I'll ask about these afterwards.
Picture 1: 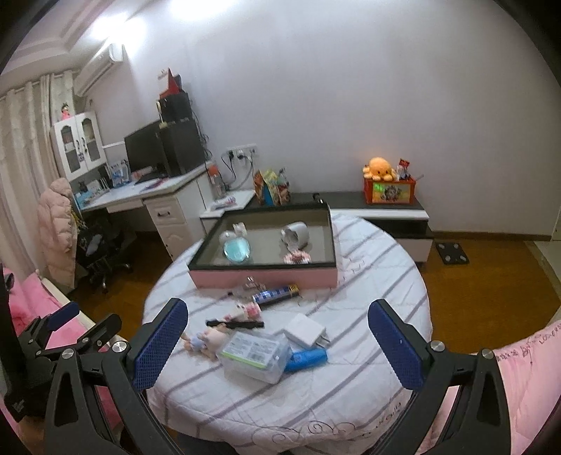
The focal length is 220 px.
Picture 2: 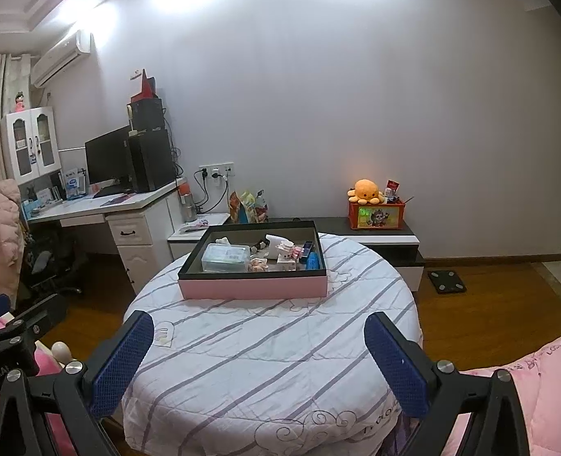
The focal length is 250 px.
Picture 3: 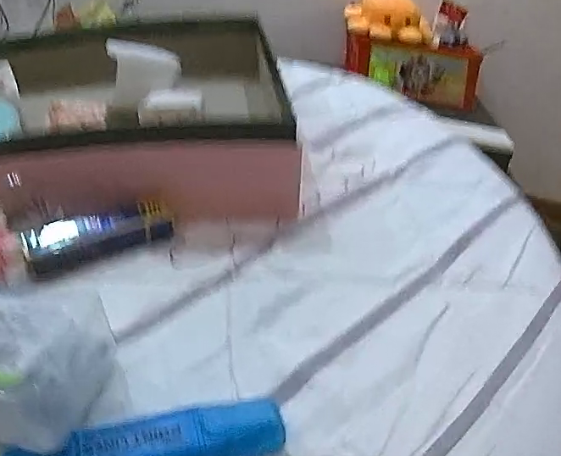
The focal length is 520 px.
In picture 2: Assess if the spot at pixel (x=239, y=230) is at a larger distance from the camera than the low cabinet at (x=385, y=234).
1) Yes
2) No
2

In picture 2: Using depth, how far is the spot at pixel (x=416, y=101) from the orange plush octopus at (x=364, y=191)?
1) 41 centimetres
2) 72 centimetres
2

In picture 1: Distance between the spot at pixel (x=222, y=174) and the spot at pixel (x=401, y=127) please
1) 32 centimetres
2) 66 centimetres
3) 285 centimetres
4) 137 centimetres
4

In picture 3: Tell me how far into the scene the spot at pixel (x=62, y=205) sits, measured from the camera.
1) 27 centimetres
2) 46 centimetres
1

